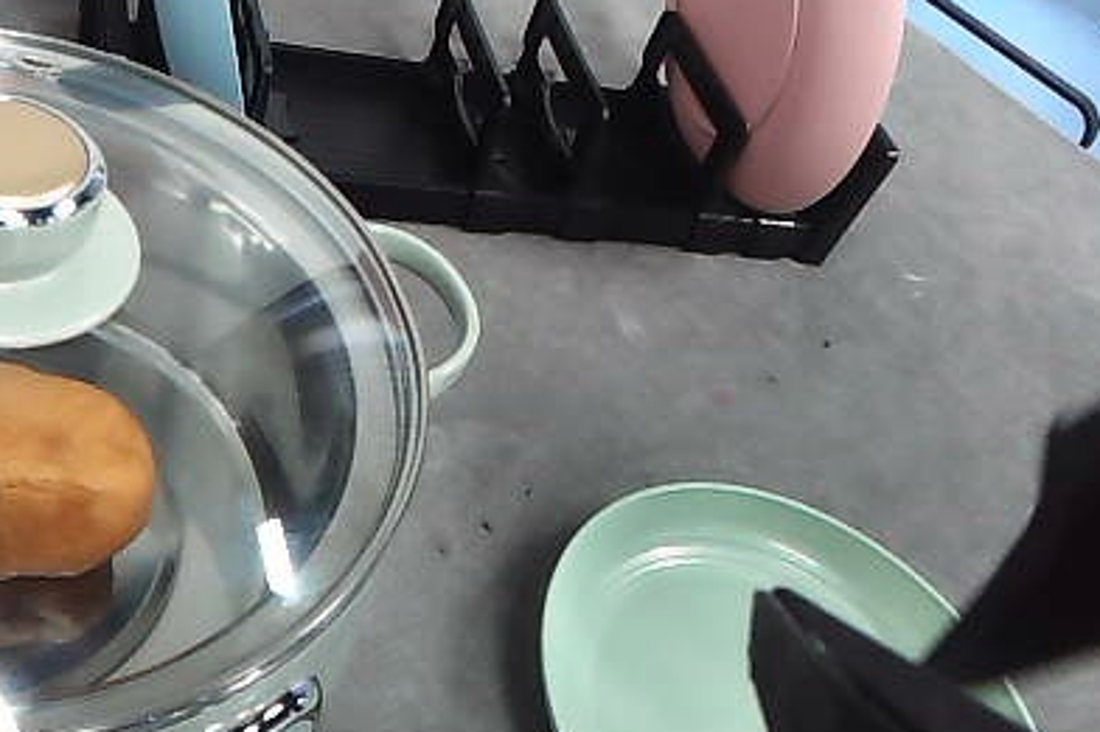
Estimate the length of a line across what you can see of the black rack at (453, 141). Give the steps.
Actual size ~ 10.6 cm
Edge pixels: (536, 232), (569, 30)
Size in the image = sqrt((569 - 536)**2 + (232 - 30)**2) = 205 px
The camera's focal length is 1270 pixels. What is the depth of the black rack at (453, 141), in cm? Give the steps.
Depth = focal length * actual size / size in the image = 1270 * 10.6 / 205 = 65.7 cm
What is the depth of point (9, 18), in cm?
65.8
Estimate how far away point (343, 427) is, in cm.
36.9
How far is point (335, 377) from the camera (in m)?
0.384
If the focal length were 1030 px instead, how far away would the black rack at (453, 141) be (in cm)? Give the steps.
Depth = focal length * actual size / size in the image = 1030 * 10.6 / 205 = 53.3 cm
